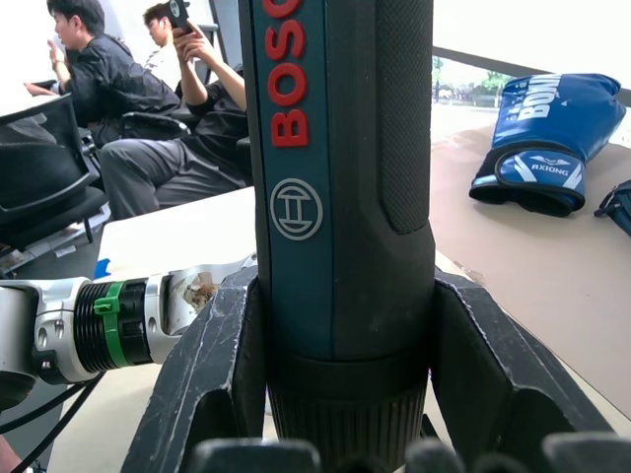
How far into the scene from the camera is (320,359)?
7.7cm

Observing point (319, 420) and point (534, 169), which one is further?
point (534, 169)

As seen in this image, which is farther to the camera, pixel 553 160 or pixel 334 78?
pixel 553 160

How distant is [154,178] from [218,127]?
29.5cm

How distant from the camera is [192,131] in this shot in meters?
1.460

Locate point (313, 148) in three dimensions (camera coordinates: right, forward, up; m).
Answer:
(-0.001, 0.066, 0.015)

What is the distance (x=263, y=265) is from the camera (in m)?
0.078

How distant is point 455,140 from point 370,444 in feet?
2.291

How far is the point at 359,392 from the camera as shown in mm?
78

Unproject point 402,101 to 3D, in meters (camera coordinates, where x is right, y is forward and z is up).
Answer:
(0.015, 0.065, 0.023)

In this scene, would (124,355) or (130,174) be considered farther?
(130,174)

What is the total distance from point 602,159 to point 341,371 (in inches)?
26.37

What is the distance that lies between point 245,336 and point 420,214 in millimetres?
39

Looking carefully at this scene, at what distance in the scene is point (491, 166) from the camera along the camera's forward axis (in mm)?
515

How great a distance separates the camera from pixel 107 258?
0.506 metres

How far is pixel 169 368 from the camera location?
6.1 cm

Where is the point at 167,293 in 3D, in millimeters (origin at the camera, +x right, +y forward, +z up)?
(-95, 246, -37)

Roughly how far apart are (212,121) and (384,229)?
55.17 inches

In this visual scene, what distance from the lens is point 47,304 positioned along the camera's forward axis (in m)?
0.229

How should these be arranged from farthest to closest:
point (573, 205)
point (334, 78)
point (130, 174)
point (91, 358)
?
1. point (130, 174)
2. point (573, 205)
3. point (91, 358)
4. point (334, 78)

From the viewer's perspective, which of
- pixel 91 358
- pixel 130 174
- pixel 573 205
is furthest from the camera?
pixel 130 174

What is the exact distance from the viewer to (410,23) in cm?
6.4

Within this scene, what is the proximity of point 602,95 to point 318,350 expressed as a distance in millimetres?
641
